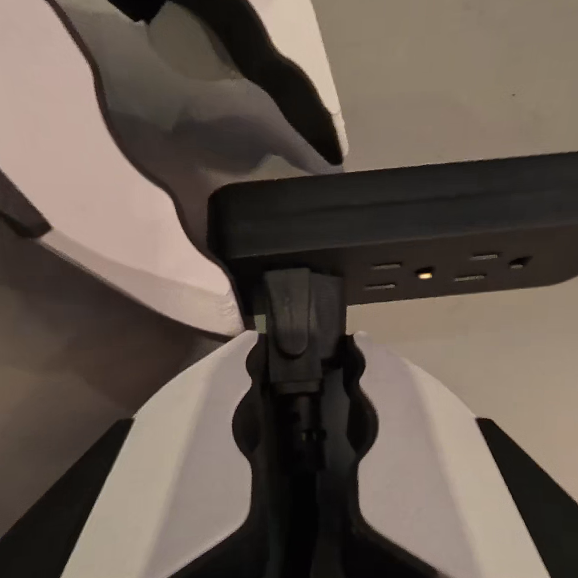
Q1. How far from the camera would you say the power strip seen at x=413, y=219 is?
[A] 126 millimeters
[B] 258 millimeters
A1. [A] 126 millimeters

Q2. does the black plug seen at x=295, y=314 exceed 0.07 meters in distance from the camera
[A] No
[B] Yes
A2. [B] Yes

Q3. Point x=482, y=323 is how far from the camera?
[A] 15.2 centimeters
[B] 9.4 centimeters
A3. [A] 15.2 centimeters

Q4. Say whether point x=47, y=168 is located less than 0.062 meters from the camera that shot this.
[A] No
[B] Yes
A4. [A] No

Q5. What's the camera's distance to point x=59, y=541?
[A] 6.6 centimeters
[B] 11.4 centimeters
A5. [A] 6.6 centimeters

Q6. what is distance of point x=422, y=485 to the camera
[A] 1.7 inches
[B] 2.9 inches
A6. [B] 2.9 inches

